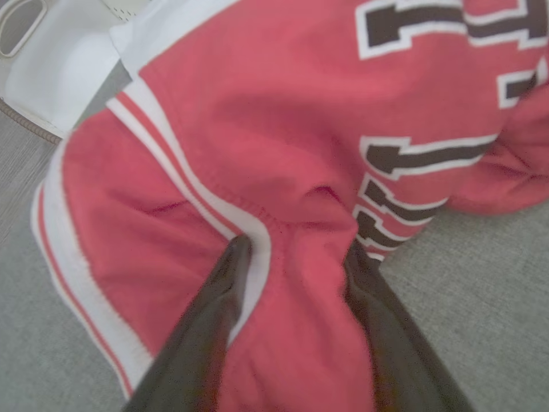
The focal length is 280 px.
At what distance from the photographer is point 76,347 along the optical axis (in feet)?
0.40

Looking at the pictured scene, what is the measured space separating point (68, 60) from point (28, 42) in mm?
54

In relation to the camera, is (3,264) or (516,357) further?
(3,264)

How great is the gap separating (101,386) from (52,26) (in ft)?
1.79

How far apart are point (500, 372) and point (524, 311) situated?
0.02 metres

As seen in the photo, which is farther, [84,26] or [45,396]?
[84,26]

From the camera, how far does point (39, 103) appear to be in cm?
42.7

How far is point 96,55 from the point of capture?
1.552ft

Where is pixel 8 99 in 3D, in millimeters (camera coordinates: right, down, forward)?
(-360, -144, 389)

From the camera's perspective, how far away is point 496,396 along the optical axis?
0.284 ft

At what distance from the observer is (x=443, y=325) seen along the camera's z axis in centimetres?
9.2

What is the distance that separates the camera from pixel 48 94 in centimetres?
44.2

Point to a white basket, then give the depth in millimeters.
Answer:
(36, 74), 435 millimeters

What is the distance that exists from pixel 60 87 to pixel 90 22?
0.12 metres

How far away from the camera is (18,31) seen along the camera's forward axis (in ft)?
1.35

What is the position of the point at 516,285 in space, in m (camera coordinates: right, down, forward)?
(0.087, 0.028, 0.091)

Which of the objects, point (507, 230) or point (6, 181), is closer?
point (507, 230)

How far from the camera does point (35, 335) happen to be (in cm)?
13.0
